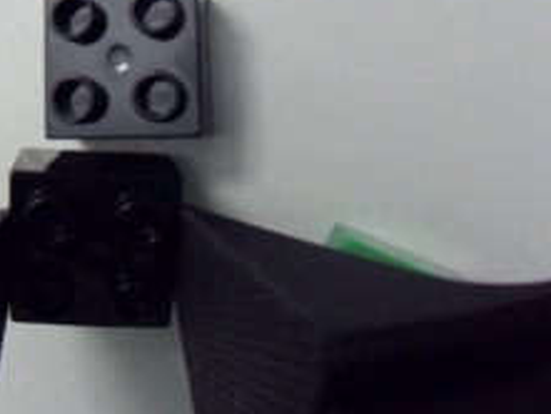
Q1. How far from the camera would you say the spot at (517, 153) is, in inches?
A1. Around 4.8in

Q2. Which is closest to the camera between the black square brick @ (95, 243) and the spot at (240, 175)?
A2. The black square brick @ (95, 243)

Q3. What is the distance between the camera and the spot at (472, 8), in inches?
A3. Around 4.7in

